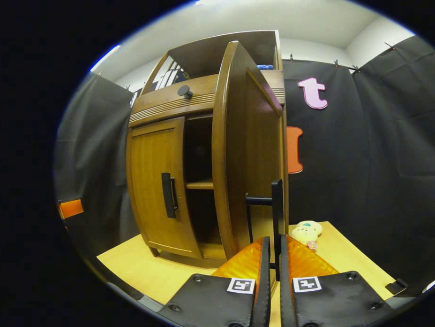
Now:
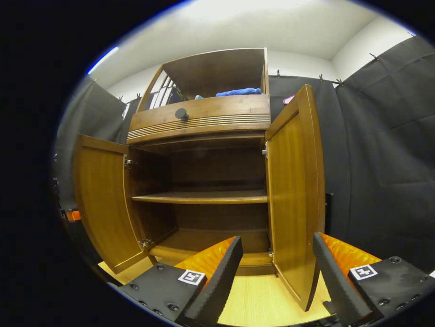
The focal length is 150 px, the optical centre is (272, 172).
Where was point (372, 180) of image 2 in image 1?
[391, 170]
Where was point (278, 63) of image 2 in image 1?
[291, 50]
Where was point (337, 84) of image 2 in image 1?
[353, 70]
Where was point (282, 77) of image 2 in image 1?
[296, 61]
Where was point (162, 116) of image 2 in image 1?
[165, 96]
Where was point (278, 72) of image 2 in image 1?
[291, 56]
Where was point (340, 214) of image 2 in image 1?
[356, 206]
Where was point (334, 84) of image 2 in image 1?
[350, 70]
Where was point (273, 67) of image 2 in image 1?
[286, 52]
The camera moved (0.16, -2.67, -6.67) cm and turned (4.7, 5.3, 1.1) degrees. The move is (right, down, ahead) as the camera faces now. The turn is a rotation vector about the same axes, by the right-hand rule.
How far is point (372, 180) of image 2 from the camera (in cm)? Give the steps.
In image 1: (391, 170)
Lens distortion: too large to triangulate
Estimated depth ~ 88.9 cm
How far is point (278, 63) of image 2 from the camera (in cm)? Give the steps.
In image 1: (291, 50)
Lens distortion: too large to triangulate
Estimated depth ~ 130.8 cm
